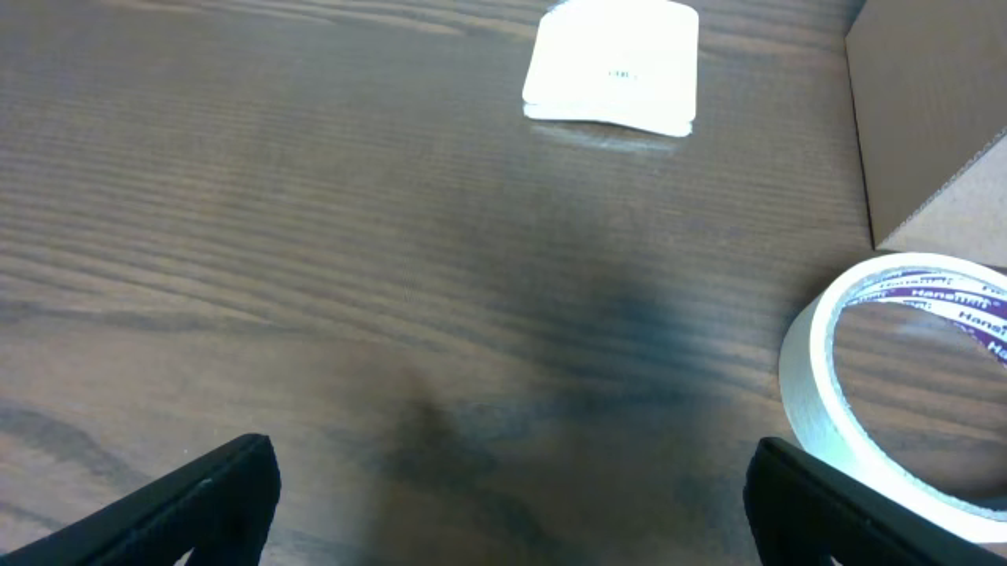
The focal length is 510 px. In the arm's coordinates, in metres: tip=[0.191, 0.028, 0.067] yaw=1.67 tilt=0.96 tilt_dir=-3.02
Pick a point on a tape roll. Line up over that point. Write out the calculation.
Tape roll: at (938, 283)
Going straight down, the gripper lands at: (511, 506)
Gap right in the picture ≈ 0.151 m
Gap up in the picture ≈ 0.070 m
Picture right, in the arm's axes = (cos(yaw), sin(yaw)) = (cos(1.67), sin(1.67)) = (-0.099, 0.995)
Picture up, in the arm's axes = (-sin(yaw), cos(yaw)) = (-0.995, -0.099)
Move = gap right * picture right + gap up * picture up = 0.151 * (-0.099, 0.995) + 0.070 * (-0.995, -0.099) = (-0.085, 0.143) m
New position = tip + move = (0.191, 0.028) + (-0.085, 0.143) = (0.106, 0.171) m
Distance to move = sqrt((-0.085)^2 + 0.143^2) = 0.166 m
Lined up to begin with (within 0.02 m)? 0.166 >= 0.02, so no
